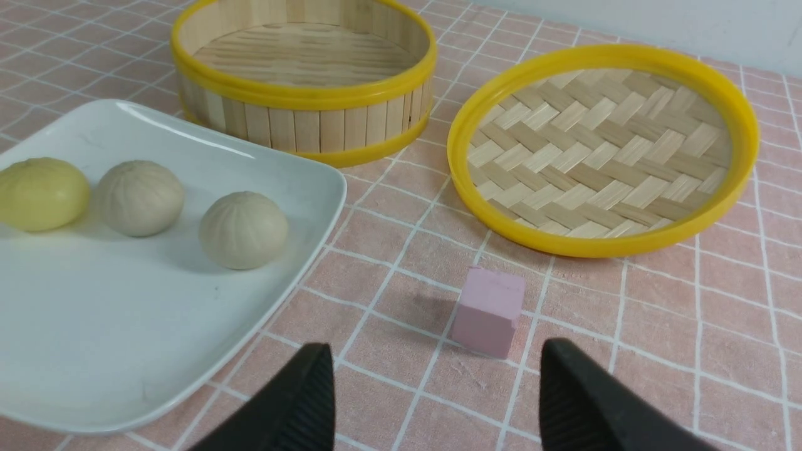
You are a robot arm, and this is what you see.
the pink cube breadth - 3 cm.
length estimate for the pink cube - 5 cm.
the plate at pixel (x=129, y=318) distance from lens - 33 cm.
